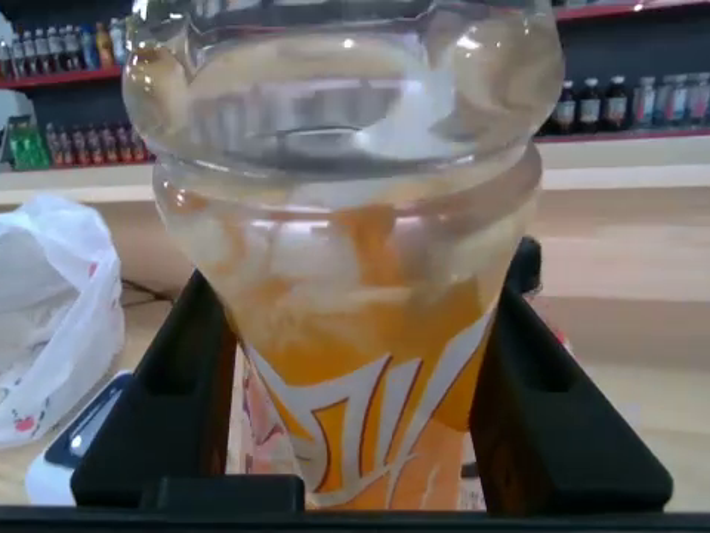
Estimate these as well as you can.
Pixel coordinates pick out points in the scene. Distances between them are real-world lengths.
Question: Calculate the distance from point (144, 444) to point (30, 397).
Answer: 0.425 metres.

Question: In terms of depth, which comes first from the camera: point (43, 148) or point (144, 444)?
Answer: Point (144, 444).

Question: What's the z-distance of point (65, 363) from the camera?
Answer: 0.412 metres.

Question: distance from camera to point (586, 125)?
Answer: 1.752 metres.

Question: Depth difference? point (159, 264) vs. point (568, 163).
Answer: 0.224 metres.

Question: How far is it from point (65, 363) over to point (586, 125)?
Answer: 1.801 metres.

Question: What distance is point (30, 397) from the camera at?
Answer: 0.396 metres.

